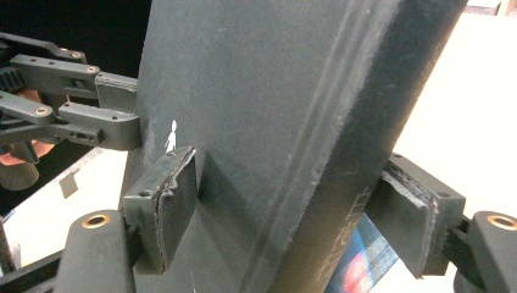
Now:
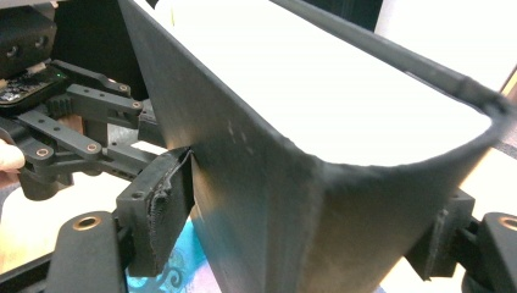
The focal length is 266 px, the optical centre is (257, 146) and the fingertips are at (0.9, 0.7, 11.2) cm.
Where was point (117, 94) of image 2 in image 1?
[69, 61]
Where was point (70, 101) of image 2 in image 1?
[16, 73]
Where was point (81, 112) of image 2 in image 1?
[34, 86]
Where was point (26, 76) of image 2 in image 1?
out of view
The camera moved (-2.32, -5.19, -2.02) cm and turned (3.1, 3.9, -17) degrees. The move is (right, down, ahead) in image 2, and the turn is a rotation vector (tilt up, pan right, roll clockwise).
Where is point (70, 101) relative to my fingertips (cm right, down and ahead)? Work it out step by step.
Match in image 1: (16, 73)
Lens distortion: small
With the camera's turn undone = (16, 73) rotated by (-3.1, -3.9, 17) degrees = (19, 12)
Disparity in y = 12 - 101 = -89 px
Pixels from centre = 12 - 146 = -134 px
Depth = (focal length · move down - pixels from centre · move ahead) / disparity = (266 · (-5.19) - (-134) · (-2.02)) / (-89) = (-1380.54 - 270.68) / (-89) = -1651.22 / (-89) = 18.6 cm
Right of the camera ≈ -13.3 cm
Down from the camera ≈ -3.1 cm
Offset = (right, down, depth) - fingertips = (-13.3, -3.1, 18.6) - (0.9, 0.7, 11.2) = (-14.2, -3.8, 7.4) cm
Between the fingers? no
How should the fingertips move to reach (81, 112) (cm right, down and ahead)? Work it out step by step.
Match in image 1: (34, 86)
Lens distortion: small
With the camera's turn undone = (34, 86) rotated by (-3.1, -3.9, 17) degrees = (33, 30)
Disparity in y = 30 - 112 = -82 px
Pixels from centre = 30 - 146 = -116 px
Depth = (focal length · move down - pixels from centre · move ahead) / disparity = (266 · (-5.19) - (-116) · (-2.02)) / (-82) = (-1380.54 - 234.32) / (-82) = -1614.86 / (-82) = 19.7 cm
Right of the camera ≈ -13.3 cm
Down from the camera ≈ -2.5 cm
Offset = (right, down, depth) - fingertips = (-13.3, -2.5, 19.7) - (0.9, 0.7, 11.2) = (-14.2, -3.2, 8.5) cm
Between the fingers? no
